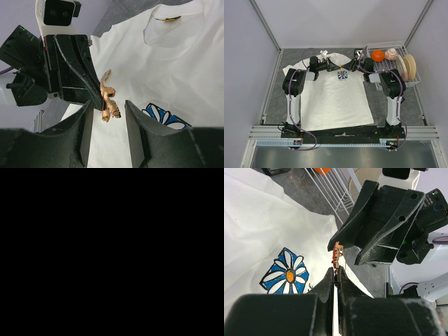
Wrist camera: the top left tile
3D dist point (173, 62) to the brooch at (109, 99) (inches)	5.5
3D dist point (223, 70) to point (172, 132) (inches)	6.0
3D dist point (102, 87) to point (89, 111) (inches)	2.4
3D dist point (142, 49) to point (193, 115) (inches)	7.2
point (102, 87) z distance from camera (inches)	6.8
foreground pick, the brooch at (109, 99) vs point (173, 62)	brooch at (109, 99)
